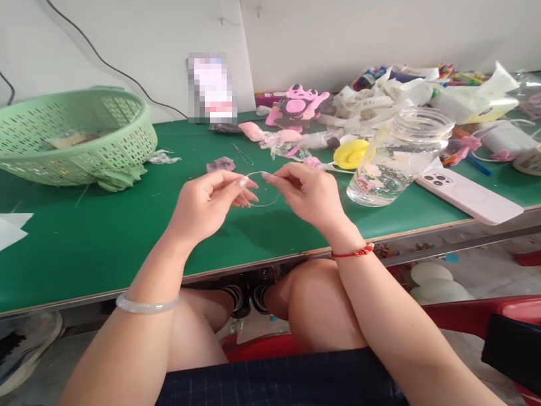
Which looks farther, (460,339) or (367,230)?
(460,339)

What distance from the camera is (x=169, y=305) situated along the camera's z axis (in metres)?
0.206

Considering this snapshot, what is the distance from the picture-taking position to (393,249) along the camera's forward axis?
1.051 meters

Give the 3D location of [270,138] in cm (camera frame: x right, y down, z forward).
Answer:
(0.0, -18.1, 46.7)

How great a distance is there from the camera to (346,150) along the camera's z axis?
377mm

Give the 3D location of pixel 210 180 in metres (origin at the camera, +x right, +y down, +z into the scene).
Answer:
(-0.066, -0.033, 0.237)

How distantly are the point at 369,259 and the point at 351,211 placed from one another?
0.154 metres

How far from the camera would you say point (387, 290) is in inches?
8.68

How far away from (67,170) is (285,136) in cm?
41.0

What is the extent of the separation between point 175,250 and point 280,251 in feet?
0.527

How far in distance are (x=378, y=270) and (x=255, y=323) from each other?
837 mm

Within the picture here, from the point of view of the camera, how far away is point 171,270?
0.205 m

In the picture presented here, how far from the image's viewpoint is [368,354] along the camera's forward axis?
0.220 meters

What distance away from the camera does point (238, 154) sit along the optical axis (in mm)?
469

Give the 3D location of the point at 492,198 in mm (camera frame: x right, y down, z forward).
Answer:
(361, -9, 338)

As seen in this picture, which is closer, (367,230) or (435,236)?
(367,230)

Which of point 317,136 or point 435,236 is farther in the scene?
point 435,236

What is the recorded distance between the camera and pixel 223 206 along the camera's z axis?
0.233 m

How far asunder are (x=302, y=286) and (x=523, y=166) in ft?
1.662

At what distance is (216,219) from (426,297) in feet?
3.032

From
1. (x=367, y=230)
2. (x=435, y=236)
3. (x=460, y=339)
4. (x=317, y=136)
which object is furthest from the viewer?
(x=435, y=236)

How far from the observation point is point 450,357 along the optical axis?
0.619 feet

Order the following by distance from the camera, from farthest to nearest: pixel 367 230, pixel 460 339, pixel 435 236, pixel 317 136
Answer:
pixel 435 236 > pixel 460 339 > pixel 317 136 > pixel 367 230
